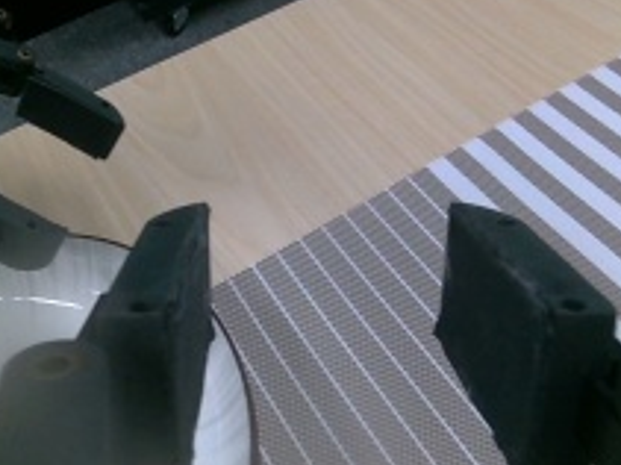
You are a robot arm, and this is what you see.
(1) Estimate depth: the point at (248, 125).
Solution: The point at (248, 125) sits about 35.1 cm away.
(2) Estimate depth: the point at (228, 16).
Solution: The point at (228, 16) sits about 141.6 cm away.
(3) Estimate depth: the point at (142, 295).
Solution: The point at (142, 295) sits about 7.7 cm away.
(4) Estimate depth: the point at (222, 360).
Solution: The point at (222, 360) sits about 22.6 cm away.
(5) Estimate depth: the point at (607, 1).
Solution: The point at (607, 1) sits about 39.0 cm away.
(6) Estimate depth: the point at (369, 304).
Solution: The point at (369, 304) sits about 28.0 cm away.
